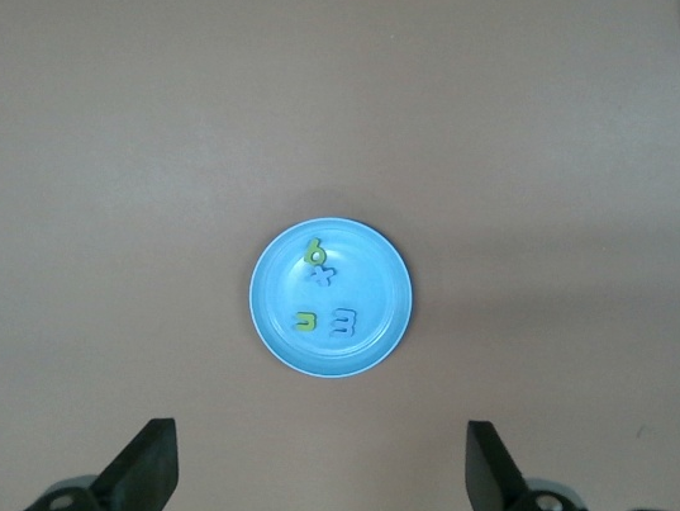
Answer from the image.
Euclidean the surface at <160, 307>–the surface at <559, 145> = 543 millimeters
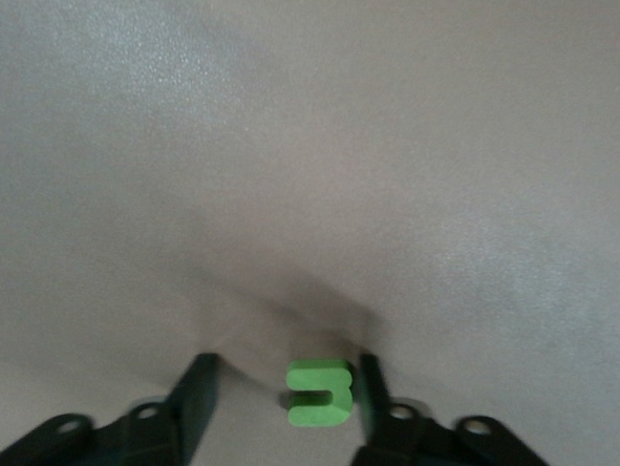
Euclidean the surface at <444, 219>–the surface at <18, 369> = 168 millimeters
